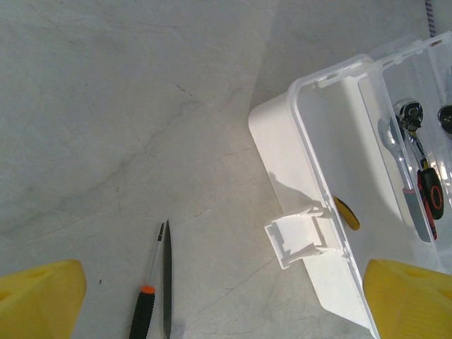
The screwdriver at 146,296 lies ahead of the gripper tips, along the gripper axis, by 0.080 m.
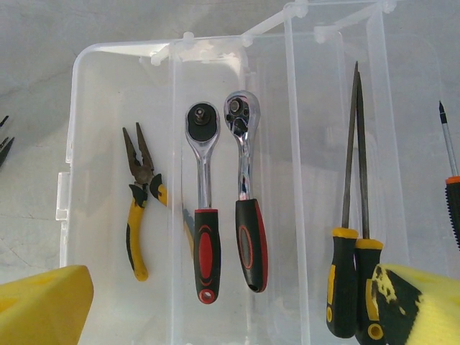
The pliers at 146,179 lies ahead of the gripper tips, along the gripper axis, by 0.192 m.
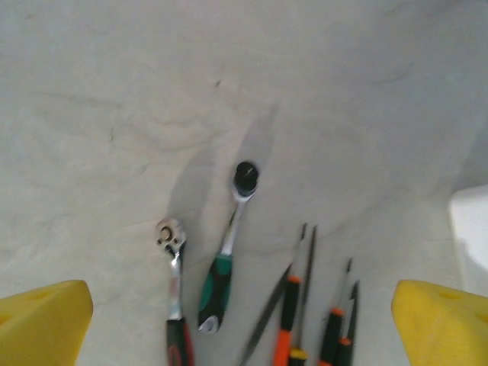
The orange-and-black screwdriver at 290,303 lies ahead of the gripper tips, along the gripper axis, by 0.125 m.
